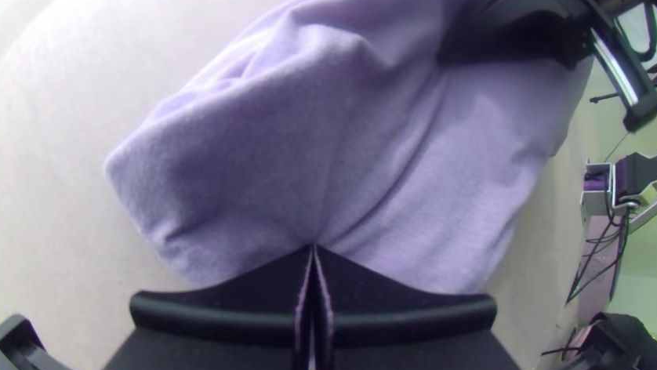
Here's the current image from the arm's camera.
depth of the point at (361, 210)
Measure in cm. About 11.6 centimetres from the camera.
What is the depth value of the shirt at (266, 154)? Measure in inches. That's 3.7 inches.
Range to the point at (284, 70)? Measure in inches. That's 3.4 inches.
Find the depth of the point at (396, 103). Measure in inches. About 4.8 inches.
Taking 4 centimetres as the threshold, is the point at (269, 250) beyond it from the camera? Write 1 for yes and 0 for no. 1
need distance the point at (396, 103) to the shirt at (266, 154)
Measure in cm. I get 6.7 centimetres.
